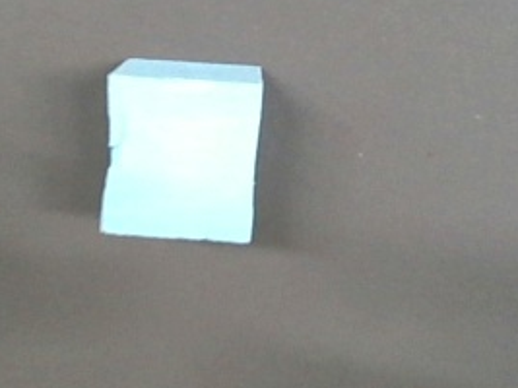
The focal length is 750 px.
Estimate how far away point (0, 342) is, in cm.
36.1
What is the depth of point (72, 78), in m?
0.33
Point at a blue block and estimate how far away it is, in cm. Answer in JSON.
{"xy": [187, 119], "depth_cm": 27.5}
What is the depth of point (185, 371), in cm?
36.1
